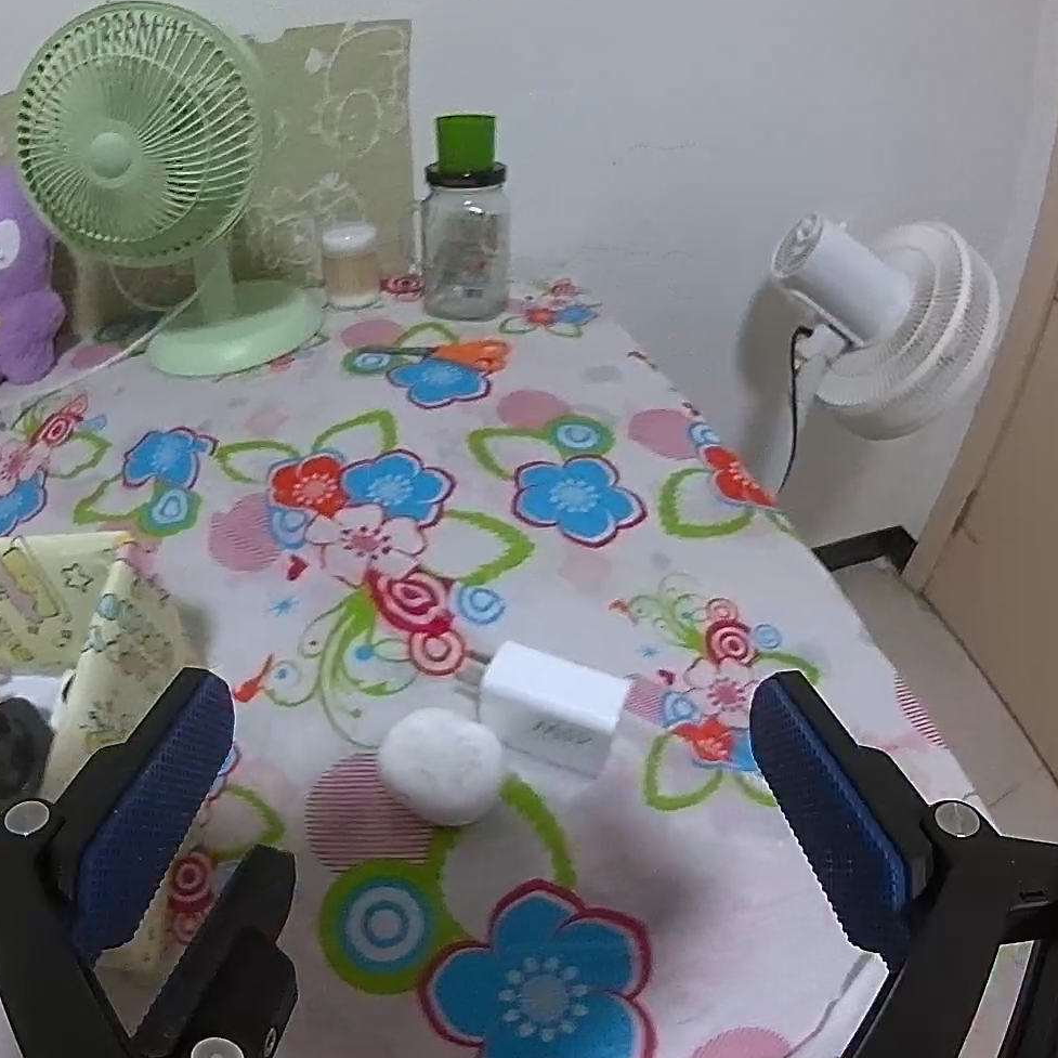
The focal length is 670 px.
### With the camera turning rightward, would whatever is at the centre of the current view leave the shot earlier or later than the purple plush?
later

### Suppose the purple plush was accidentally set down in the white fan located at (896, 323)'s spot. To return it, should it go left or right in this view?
left

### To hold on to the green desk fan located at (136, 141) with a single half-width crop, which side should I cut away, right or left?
right

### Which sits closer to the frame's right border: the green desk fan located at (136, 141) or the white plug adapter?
the white plug adapter

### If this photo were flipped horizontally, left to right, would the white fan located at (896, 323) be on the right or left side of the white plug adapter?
left

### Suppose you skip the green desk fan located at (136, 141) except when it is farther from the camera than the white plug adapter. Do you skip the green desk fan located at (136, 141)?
no

